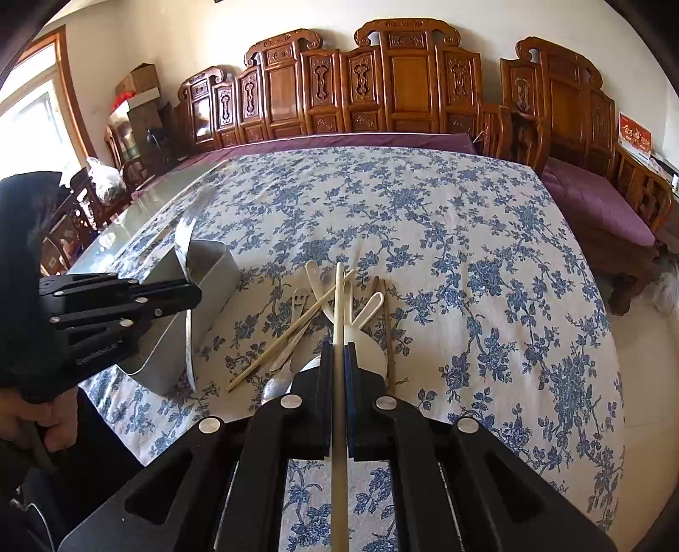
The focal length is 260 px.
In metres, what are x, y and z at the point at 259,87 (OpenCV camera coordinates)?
(-0.471, -1.189, 1.175)

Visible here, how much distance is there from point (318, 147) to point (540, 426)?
120.2 centimetres

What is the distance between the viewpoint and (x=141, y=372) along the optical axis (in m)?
0.20

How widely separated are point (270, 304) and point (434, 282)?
0.20 meters

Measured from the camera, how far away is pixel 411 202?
1.364 ft

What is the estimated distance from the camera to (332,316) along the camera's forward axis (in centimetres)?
26.9

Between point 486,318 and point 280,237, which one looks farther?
point 280,237

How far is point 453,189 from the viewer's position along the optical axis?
17.15 inches

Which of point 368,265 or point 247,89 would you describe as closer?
point 368,265

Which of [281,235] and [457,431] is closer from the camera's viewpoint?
[457,431]

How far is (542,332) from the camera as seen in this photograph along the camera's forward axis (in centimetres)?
21.9

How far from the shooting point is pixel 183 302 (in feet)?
0.51

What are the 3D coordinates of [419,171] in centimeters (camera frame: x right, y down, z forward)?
(17.3, -24.3, 49.8)

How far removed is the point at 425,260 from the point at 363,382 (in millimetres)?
257

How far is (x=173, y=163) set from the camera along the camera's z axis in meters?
1.52

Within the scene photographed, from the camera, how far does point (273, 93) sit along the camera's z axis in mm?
1174

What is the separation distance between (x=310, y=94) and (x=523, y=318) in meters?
1.43

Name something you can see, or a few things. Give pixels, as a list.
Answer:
- chopstick (338, 305)
